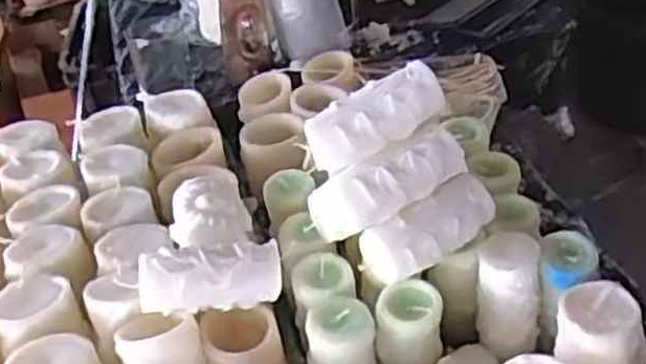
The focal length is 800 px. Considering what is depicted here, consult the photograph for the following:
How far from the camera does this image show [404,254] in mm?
625

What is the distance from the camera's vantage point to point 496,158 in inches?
29.77

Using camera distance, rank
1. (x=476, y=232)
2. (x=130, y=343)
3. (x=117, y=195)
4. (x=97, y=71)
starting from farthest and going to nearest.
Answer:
(x=97, y=71), (x=117, y=195), (x=476, y=232), (x=130, y=343)

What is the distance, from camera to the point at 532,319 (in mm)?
648

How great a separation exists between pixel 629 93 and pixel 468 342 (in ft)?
4.748

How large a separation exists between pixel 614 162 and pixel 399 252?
155.0 cm

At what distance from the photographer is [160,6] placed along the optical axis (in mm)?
1211

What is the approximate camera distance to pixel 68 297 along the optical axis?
665 mm

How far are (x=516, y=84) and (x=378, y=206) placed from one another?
1.647 feet

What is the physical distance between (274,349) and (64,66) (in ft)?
3.515

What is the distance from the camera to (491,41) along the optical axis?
3.394 ft

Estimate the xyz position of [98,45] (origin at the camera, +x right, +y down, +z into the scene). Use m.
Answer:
(-0.456, -0.277, 1.615)

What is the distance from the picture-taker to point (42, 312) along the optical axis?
648 mm

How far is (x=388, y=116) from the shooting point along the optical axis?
626 millimetres

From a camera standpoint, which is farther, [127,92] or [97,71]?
[97,71]

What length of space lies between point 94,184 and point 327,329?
31.1 centimetres

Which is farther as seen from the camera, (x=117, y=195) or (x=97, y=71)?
(x=97, y=71)

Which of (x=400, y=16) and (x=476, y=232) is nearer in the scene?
(x=476, y=232)

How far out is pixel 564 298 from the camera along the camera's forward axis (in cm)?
60.7

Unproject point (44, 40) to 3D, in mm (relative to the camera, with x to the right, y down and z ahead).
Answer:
(-716, -363, 2034)

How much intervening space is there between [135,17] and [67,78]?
0.386 metres

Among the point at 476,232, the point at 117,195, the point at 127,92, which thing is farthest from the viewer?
the point at 127,92

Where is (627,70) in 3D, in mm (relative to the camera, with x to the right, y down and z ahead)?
(736, -268, 1950)
